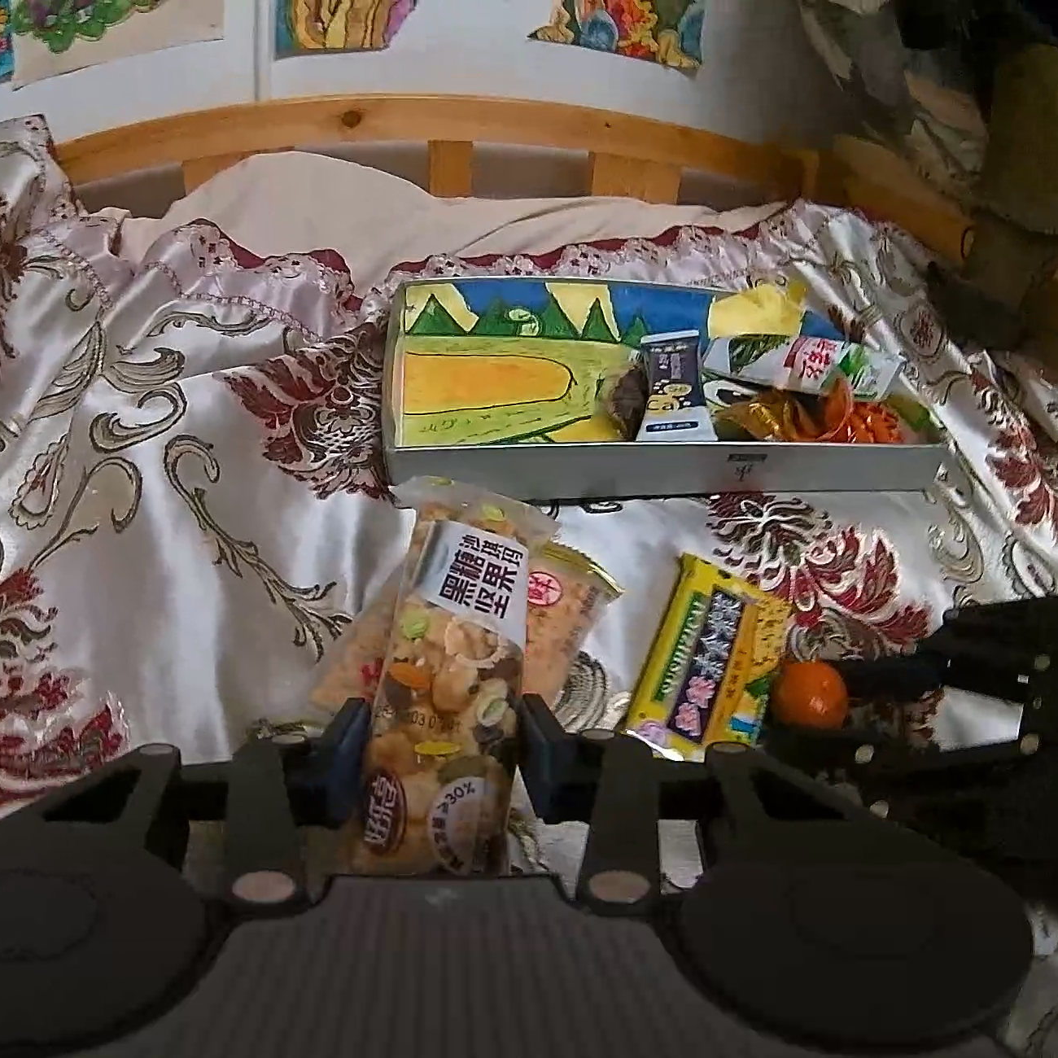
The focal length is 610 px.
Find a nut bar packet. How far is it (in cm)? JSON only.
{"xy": [451, 651], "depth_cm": 14.3}
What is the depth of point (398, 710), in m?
0.133
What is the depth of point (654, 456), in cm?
28.2
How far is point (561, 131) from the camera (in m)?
0.529
